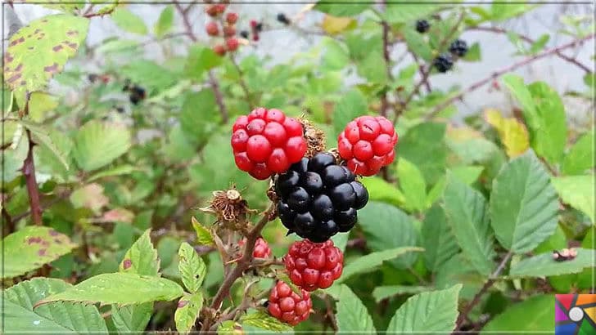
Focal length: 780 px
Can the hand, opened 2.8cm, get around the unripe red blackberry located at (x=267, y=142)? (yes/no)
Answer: Yes
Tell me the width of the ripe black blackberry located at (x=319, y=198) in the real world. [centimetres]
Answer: Close to 1.8cm.
